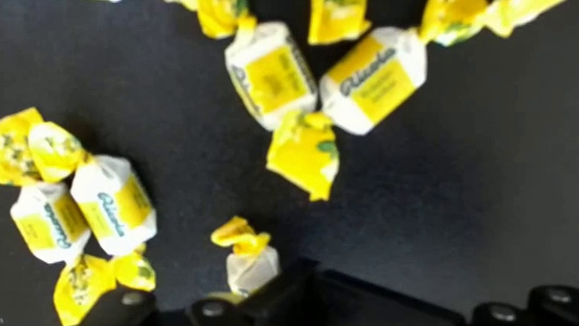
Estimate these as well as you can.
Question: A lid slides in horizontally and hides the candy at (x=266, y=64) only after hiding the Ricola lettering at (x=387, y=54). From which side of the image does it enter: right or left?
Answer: Right

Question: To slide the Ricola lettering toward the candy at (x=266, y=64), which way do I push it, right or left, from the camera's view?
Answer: Left

